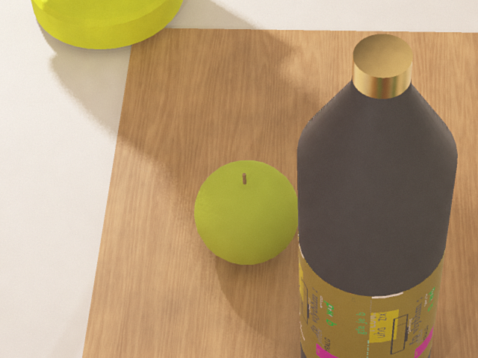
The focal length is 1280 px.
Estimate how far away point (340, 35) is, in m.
1.08
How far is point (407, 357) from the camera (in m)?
0.81
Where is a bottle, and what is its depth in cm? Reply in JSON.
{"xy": [373, 212], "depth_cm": 67.7}
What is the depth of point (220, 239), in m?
0.90
